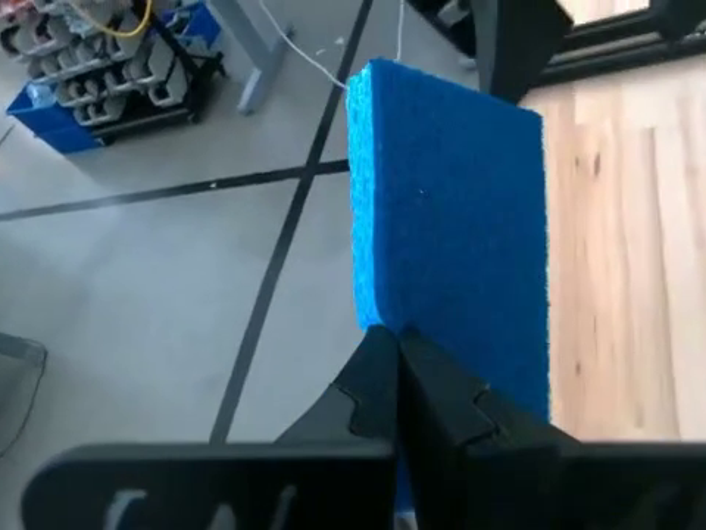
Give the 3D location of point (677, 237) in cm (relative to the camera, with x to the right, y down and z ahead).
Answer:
(28.2, -2.4, 41.0)

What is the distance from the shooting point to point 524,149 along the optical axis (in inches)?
5.22

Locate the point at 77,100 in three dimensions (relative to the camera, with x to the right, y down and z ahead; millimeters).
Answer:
(-1601, -951, 2751)

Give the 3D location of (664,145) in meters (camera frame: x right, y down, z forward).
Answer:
(0.304, -0.117, 0.462)

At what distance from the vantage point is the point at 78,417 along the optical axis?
1887 millimetres

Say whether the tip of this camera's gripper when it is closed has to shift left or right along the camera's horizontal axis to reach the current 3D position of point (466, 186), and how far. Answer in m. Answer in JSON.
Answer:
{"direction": "right", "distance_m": 0.018}

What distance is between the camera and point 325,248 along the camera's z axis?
179.3 centimetres

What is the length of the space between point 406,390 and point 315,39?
9.606 feet

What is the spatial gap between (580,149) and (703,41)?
16.6 cm

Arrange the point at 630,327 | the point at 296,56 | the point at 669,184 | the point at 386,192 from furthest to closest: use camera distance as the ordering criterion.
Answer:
the point at 296,56 > the point at 669,184 > the point at 630,327 > the point at 386,192

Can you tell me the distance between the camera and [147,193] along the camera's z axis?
101.70 inches

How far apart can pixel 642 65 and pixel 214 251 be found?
1819 millimetres

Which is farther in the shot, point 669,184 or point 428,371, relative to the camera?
point 669,184

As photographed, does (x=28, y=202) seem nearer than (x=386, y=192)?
No

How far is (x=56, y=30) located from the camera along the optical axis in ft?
7.691

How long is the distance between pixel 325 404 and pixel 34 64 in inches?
128.20

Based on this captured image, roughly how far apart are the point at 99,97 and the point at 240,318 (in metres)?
1.792

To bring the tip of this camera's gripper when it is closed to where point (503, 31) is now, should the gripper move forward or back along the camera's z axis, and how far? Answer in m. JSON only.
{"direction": "forward", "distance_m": 0.059}

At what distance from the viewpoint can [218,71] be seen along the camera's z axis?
9.774 ft

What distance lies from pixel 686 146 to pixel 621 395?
255 mm

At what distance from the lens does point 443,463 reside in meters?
0.066

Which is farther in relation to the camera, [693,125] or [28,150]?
[28,150]

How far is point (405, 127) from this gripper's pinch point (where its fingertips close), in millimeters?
53

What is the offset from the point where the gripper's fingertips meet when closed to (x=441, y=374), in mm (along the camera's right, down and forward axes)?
(4, -2, -31)

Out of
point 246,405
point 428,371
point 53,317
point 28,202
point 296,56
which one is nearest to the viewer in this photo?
point 428,371

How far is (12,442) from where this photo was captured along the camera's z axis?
1.969 meters

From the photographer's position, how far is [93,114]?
2.868m
